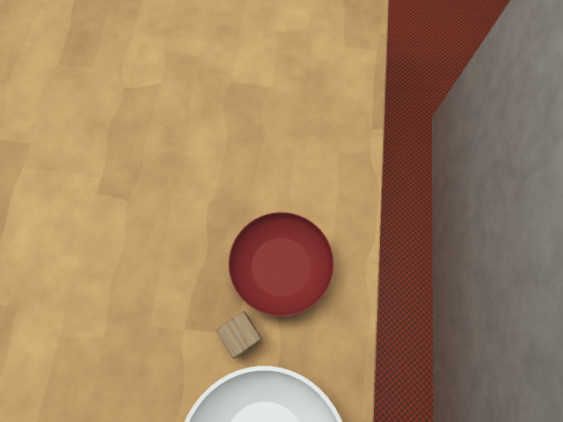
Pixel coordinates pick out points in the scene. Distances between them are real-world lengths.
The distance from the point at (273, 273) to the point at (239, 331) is 8.2 centimeters.
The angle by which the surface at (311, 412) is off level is 47 degrees.
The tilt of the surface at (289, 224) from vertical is 43 degrees.
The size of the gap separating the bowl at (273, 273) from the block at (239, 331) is 0.8 centimeters.
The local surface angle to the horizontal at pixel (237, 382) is 58 degrees.
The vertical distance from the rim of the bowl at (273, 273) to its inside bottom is 2.9 centimeters.
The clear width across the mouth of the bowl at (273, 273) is 11.9 centimeters.
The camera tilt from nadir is 18 degrees.
